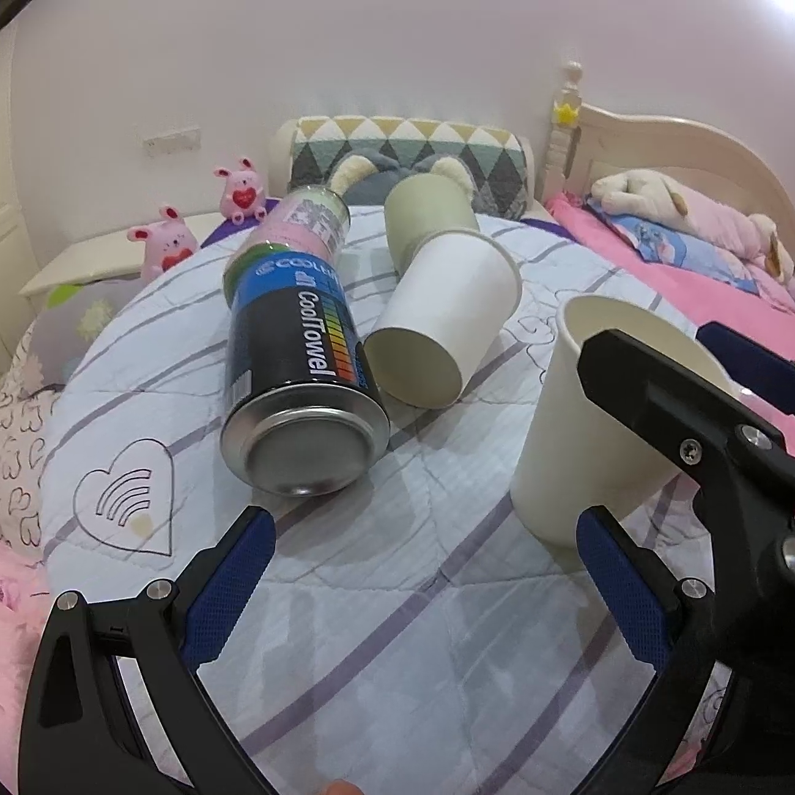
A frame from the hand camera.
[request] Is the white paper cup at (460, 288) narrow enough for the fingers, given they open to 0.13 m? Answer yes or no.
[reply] yes
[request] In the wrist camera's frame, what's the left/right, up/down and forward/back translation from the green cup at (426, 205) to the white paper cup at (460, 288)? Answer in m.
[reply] right: 0.016; down: 0.092; back: 0.079
